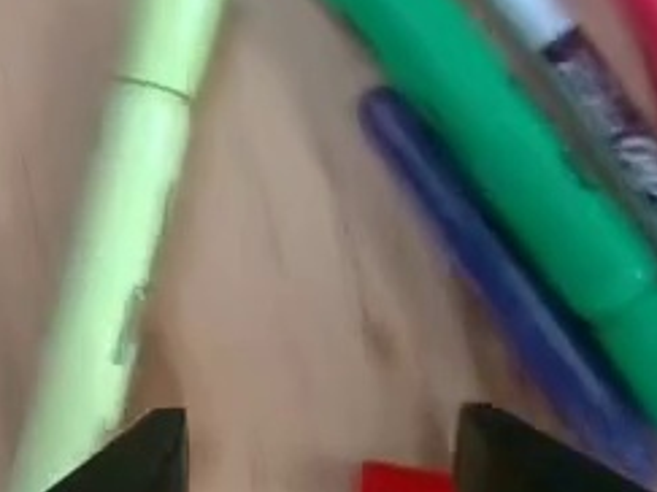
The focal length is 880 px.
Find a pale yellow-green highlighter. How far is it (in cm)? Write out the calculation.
Pixel: (112, 209)
Edge pixels: (78, 225), (159, 246)
Size in pixels = sqrt((159 - 78)^2 + (246 - 225)^2) = 84 px
True size ≈ 1.6 cm
Depth = focal length * true size / size in pixels = 880 * 1.6 / 84 = 16.8 cm
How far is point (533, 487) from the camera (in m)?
0.082
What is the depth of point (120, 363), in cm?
16.2
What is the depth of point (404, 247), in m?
0.167
